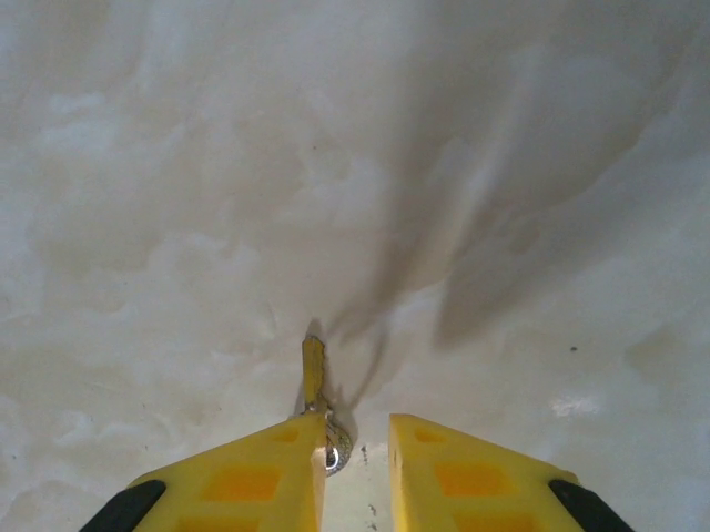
**Where along the depth axis is point x=594, y=237, counting from the camera? Measure in centimeters.**
8.7 centimeters

**Between point x=182, y=303 and point x=663, y=91, which is at greater depth?**
Point x=182, y=303

**How far is the key at x=313, y=371 from me, looking through this camera? Measure in centimeters.**
10.0 centimeters

**Find the distance between point x=262, y=412 and the camera. Measure in centimeters.**
10.5 centimeters

**Is point x=273, y=429 more distant from the camera than 10 centimeters?**
No

